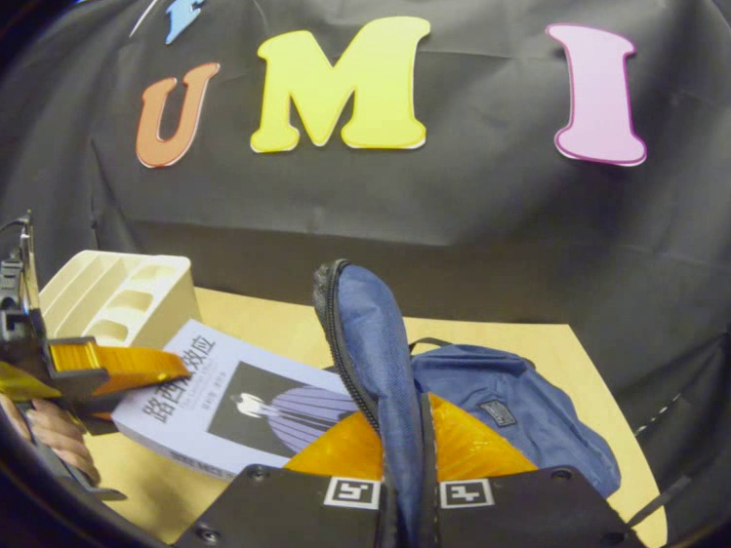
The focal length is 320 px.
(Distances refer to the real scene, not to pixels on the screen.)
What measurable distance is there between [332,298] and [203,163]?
668 millimetres

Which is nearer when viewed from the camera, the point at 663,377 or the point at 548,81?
the point at 548,81

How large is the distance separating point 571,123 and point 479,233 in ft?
0.864

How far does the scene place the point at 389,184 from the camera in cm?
52.3

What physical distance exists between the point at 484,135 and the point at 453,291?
31.5cm

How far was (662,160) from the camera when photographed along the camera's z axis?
1.072 feet

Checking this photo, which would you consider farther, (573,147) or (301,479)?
(573,147)

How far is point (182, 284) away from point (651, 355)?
845mm

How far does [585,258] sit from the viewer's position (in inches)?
18.07

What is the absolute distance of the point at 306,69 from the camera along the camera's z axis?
49.5 centimetres

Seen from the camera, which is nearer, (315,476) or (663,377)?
(315,476)

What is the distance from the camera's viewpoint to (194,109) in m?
0.599

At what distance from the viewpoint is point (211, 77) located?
56.2 cm

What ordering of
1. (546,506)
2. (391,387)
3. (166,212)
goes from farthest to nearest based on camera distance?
(166,212) → (391,387) → (546,506)

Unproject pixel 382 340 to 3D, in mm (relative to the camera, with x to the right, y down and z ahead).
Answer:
(7, 31, 132)

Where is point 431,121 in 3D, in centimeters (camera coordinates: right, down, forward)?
(10.1, -28.5, 46.4)

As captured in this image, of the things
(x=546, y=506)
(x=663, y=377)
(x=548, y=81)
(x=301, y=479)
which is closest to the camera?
(x=546, y=506)

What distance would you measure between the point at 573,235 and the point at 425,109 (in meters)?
0.342

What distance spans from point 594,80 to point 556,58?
0.076 m

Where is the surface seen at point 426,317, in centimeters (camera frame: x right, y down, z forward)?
(12.0, 9.6, 61.6)

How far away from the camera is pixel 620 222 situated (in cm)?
40.5

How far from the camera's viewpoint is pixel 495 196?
468 mm

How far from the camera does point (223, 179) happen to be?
627 mm
